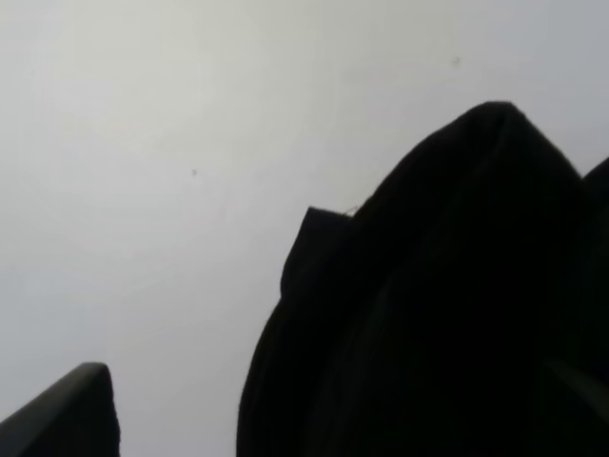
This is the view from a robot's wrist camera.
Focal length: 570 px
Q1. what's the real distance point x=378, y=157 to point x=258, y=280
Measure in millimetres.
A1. ~73 millimetres

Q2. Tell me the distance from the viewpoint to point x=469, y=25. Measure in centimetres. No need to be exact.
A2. ~25 centimetres

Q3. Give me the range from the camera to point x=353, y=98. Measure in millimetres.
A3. ~258 millimetres

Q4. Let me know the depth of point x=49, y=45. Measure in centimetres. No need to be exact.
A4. ~32 centimetres

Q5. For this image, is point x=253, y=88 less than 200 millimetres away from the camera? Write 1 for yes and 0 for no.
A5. 0

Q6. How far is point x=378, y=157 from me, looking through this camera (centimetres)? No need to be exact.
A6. ~25 centimetres

